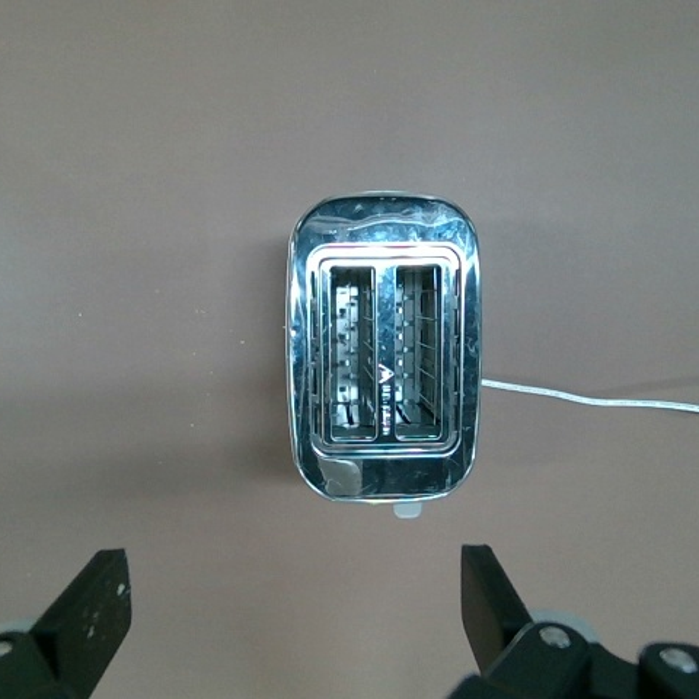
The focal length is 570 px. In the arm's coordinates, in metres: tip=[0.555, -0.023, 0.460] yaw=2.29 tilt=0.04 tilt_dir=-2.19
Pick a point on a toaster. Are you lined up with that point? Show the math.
Toaster: at (386, 364)
Spot straight below the gripper: (318, 398)
Offset right in the image: about 0.054 m
Offset up in the image: about 0.026 m
Image right, in the arm's axes = (cos(yaw), sin(yaw)) = (cos(2.29), sin(2.29)) = (-0.659, 0.752)
Image up, in the arm's axes = (-sin(yaw), cos(yaw)) = (-0.752, -0.659)
Move = offset right * image right + offset up * image up = 0.054 * (-0.659, 0.752) + 0.026 * (-0.752, -0.659) = (-0.055, 0.023) m
Goal = tip + move = (0.555, -0.023) + (-0.055, 0.023) = (0.500, 0.000) m
Distance to move = sqrt((-0.055)^2 + 0.023^2) = 0.060 m
Lined up (within 0.02 m)? 0.060 >= 0.02, so no
